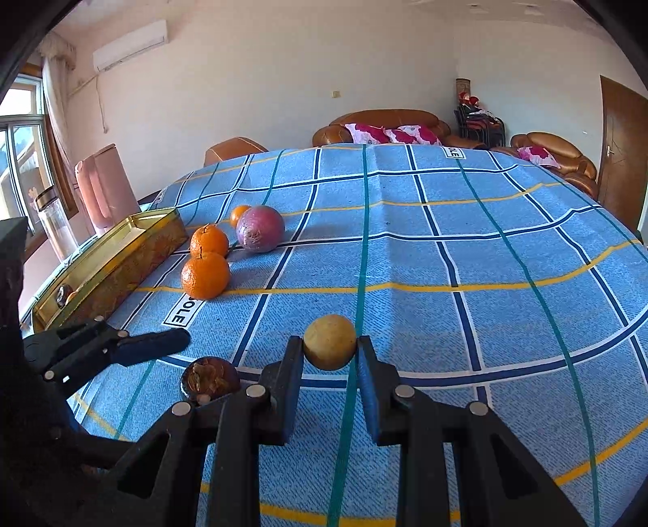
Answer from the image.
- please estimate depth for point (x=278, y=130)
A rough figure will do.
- Roughly 227 centimetres.
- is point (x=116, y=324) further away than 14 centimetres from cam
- yes
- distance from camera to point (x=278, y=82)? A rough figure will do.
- About 196 centimetres from the camera.
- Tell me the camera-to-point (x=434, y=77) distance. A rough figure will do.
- About 259 centimetres.
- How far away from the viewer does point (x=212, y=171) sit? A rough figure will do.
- Estimated at 45 centimetres.
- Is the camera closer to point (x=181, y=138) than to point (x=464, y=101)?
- yes
